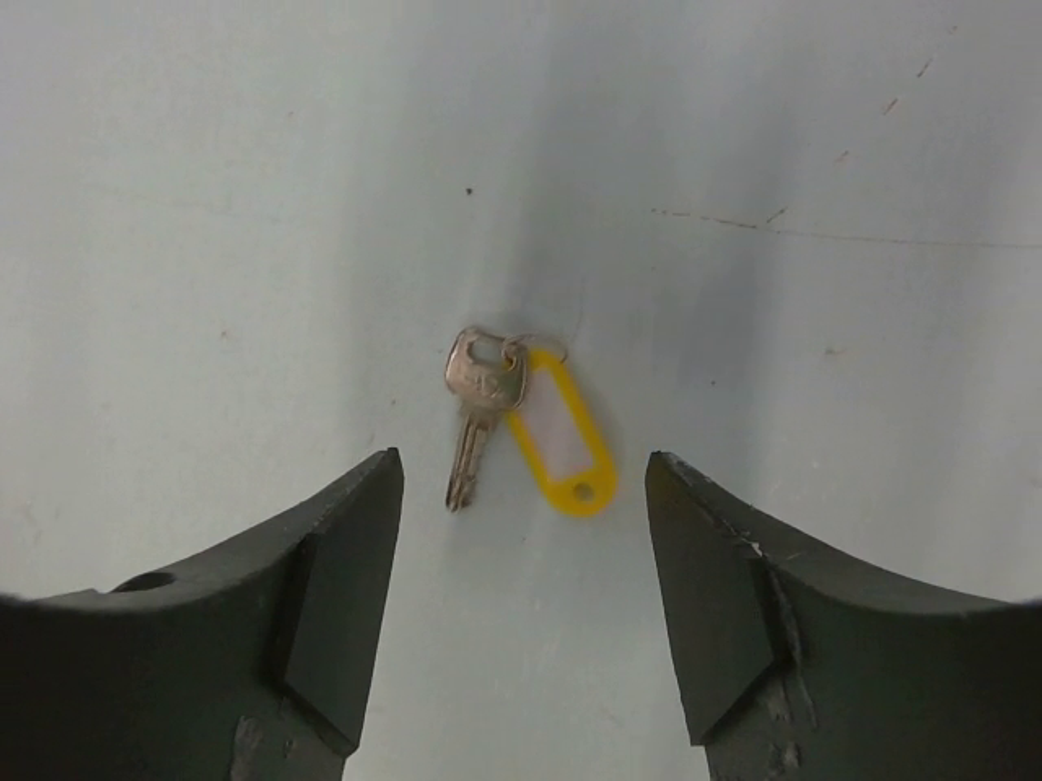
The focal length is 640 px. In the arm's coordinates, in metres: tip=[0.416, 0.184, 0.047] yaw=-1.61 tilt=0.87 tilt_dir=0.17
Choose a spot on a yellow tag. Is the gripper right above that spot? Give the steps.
Yellow tag: pixel (559, 438)
Where the gripper would land: (557, 446)
Gap right in the image: about 0.000 m
Gap up in the image: about 0.003 m
Image right, in the arm's axes = (cos(yaw), sin(yaw)) = (cos(-1.61), sin(-1.61)) = (-0.039, -0.999)
Image up, in the arm's axes = (-sin(yaw), cos(yaw)) = (0.999, -0.039)
Move = gap right * image right + gap up * image up = 0.000 * (-0.039, -0.999) + 0.003 * (0.999, -0.039) = (0.003, 0.000) m
Goal = tip + move = (0.416, 0.184) + (0.003, 0.000) = (0.419, 0.184) m
Distance to move = sqrt(0.003^2 + 0.000^2) = 0.003 m
Lined up (within 0.02 m)? 0.003 < 0.02, so yes
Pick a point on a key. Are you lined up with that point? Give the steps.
Key: pixel (485, 370)
Where the gripper would land: (557, 446)
Gap right in the image: about -0.021 m
Gap up in the image: about 0.023 m
Image right, in the arm's axes = (cos(yaw), sin(yaw)) = (cos(-1.61), sin(-1.61)) = (-0.039, -0.999)
Image up, in the arm's axes = (-sin(yaw), cos(yaw)) = (0.999, -0.039)
Move = gap right * image right + gap up * image up = -0.021 * (-0.039, -0.999) + 0.023 * (0.999, -0.039) = (0.024, 0.020) m
Goal = tip + move = (0.416, 0.184) + (0.024, 0.020) = (0.440, 0.204) m
Distance to move = sqrt(0.024^2 + 0.020^2) = 0.031 m
Lined up (within 0.02 m)? 0.031 >= 0.02, so no
